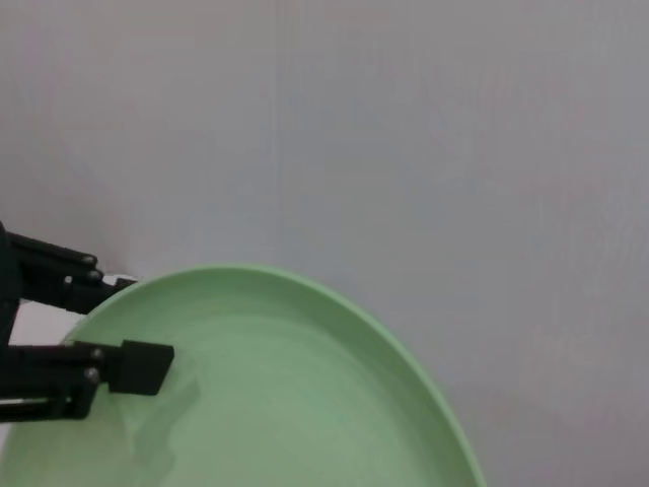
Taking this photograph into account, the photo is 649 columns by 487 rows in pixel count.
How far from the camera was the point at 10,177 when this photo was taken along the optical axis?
2.278ft

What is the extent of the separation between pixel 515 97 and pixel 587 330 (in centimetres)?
13.2

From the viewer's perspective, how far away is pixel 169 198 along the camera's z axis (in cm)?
53.6

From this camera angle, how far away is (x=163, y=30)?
472 mm

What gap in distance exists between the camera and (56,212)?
2.173 ft

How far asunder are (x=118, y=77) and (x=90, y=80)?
4.1 cm

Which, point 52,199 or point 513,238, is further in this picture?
point 52,199

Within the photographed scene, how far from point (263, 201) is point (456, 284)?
16.5cm

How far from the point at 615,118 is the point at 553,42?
0.048 m

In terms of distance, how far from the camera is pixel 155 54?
0.487 meters

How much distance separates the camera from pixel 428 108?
35.7 centimetres

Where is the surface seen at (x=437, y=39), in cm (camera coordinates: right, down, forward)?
(5.9, -11.4, 34.1)

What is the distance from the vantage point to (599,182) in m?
0.311

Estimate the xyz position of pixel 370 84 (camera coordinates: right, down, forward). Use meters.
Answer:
(0.024, -0.098, 0.376)

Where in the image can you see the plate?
[285,386]

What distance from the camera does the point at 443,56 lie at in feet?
1.121

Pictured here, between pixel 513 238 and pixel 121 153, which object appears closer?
pixel 513 238

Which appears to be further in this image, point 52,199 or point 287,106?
point 52,199
